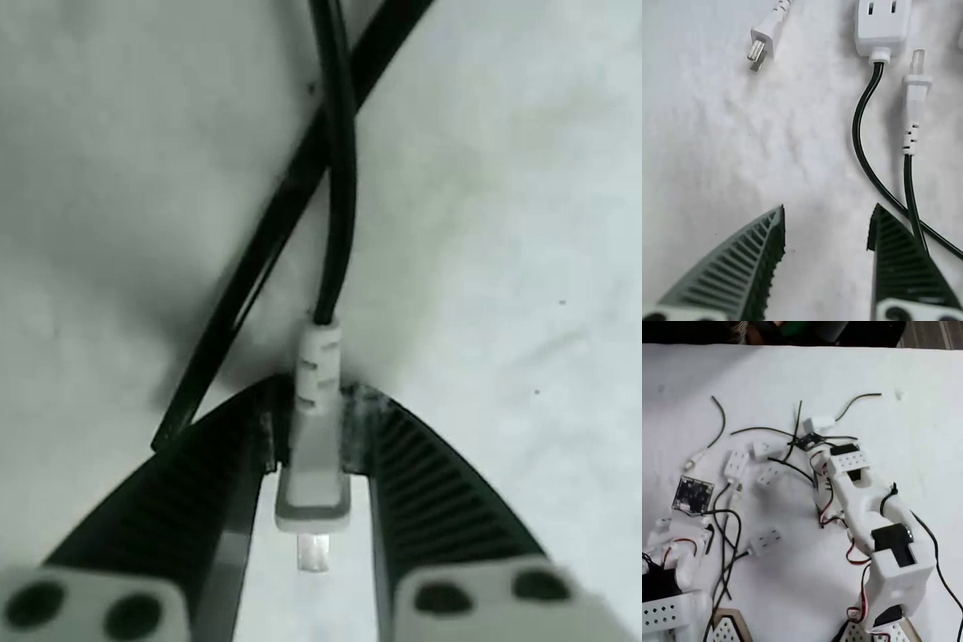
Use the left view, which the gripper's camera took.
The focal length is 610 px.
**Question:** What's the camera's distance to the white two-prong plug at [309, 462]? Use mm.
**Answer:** Roughly 124mm from the viewpoint.

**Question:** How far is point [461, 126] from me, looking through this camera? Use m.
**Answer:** I'd say 0.098m.

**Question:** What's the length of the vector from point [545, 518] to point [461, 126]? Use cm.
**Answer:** About 10.0cm.

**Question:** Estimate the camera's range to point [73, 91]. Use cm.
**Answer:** I'd estimate 9.8cm.

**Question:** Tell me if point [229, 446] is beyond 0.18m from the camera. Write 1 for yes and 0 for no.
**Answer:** 0

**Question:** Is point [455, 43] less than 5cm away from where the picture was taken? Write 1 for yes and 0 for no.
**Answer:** 0

